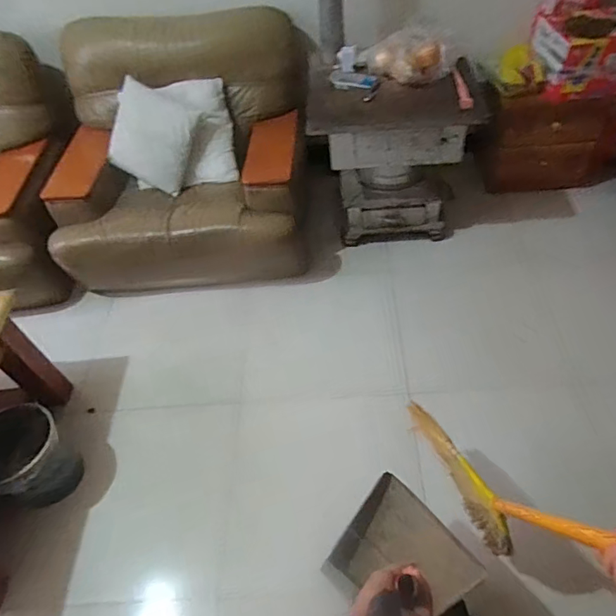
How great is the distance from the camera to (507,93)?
1867mm

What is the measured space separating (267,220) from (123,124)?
0.642 m

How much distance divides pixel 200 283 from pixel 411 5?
4.711 ft

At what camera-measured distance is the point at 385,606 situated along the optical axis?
1.442 feet

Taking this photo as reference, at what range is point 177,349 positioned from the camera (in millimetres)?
1793

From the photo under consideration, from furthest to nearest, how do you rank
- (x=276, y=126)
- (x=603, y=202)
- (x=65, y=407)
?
(x=603, y=202), (x=276, y=126), (x=65, y=407)

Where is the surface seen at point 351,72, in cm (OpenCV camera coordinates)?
(16.2, -86.3, 173.7)

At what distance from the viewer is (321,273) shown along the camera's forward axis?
2524mm

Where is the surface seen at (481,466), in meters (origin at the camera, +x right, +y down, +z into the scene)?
(0.549, 0.501, 1.463)

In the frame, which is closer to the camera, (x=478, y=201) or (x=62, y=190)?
(x=62, y=190)

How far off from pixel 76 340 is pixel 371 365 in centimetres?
109.7

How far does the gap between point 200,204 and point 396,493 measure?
4.177ft

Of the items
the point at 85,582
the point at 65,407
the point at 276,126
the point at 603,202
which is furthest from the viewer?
the point at 603,202

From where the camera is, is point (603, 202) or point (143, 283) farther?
point (603, 202)

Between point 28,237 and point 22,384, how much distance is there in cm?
54.7

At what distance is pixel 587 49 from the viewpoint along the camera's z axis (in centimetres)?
164.6

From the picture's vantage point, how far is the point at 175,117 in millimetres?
1784

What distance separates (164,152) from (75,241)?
18.76 inches

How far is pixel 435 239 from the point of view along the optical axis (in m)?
2.130

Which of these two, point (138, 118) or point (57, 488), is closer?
point (57, 488)

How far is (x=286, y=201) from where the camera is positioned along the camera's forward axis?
1.780m

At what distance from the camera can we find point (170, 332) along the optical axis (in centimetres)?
180.8

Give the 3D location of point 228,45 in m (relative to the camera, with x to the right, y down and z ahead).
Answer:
(-0.318, -1.056, 1.937)
